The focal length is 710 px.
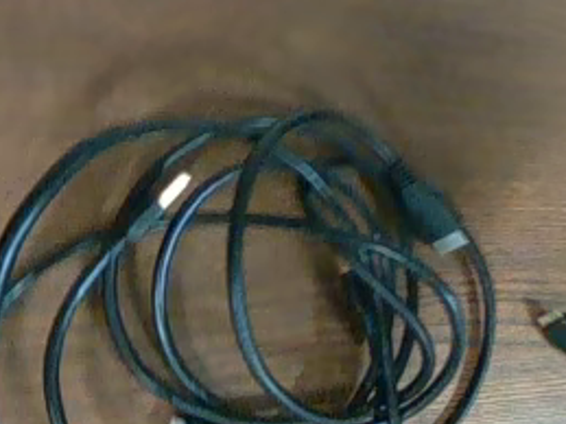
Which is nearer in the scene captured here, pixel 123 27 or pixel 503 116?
pixel 123 27

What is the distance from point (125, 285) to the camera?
0.294 m

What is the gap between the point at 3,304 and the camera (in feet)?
0.902

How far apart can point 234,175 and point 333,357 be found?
0.090m

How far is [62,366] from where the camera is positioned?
0.282 metres

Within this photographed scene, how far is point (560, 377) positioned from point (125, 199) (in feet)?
0.751

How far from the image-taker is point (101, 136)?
29.5 cm

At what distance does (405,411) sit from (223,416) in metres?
0.082

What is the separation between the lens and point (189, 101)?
1.030ft

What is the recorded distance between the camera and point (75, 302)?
0.912 feet

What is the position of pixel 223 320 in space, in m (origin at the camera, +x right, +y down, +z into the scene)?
(-0.024, 0.046, 0.303)

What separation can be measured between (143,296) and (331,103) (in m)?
0.122

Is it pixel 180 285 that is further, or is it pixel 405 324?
pixel 405 324

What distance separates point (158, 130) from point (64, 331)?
88 millimetres

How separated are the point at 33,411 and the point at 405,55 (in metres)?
0.228

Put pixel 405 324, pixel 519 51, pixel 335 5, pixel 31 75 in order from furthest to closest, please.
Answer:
pixel 519 51, pixel 335 5, pixel 405 324, pixel 31 75

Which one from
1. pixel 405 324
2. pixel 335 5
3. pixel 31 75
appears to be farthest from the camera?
pixel 335 5

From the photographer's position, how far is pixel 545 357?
346 mm

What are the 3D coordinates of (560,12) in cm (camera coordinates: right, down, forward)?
(15.4, -11.1, 38.4)

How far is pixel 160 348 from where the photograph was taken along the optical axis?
0.288 metres

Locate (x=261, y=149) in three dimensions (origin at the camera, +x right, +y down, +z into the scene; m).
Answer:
(-0.008, -0.025, 0.298)

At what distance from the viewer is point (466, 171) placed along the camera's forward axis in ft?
1.147

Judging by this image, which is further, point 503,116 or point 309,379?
point 503,116
